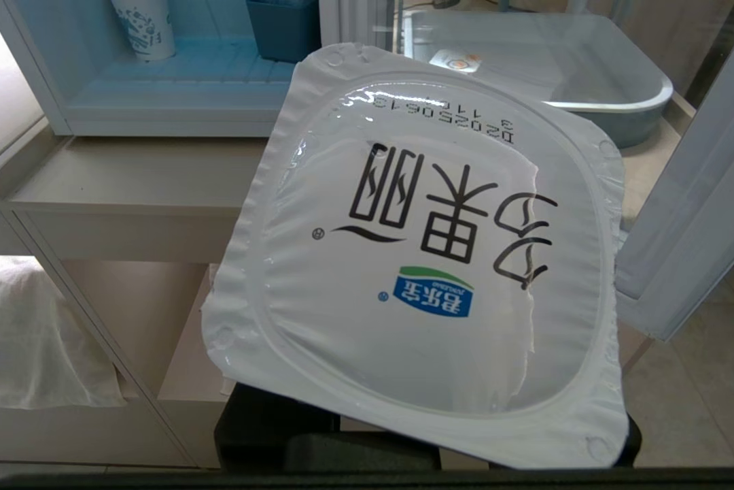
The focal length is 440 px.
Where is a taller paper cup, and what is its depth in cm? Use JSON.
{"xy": [147, 24], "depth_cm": 57.1}
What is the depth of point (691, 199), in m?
0.265
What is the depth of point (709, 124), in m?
0.242
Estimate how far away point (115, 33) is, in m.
0.592
